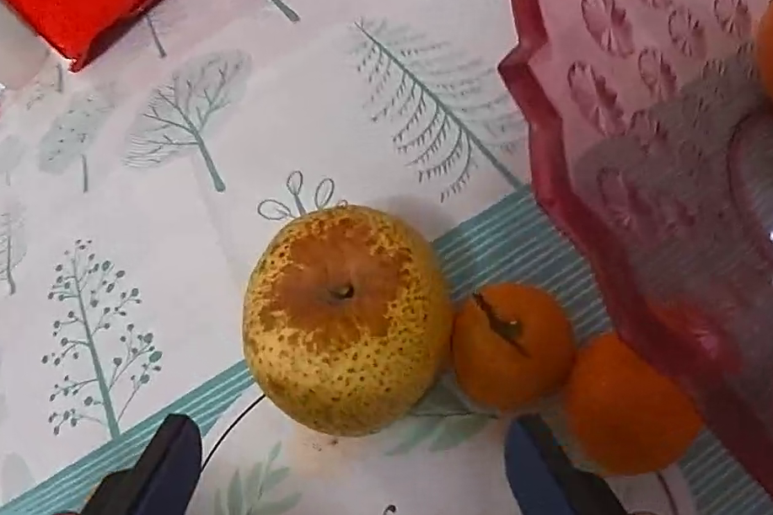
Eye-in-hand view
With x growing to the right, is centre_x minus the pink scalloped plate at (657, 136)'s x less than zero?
yes
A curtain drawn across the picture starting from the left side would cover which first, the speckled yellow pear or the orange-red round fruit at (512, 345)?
the speckled yellow pear
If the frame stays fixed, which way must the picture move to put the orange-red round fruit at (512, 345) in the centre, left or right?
left
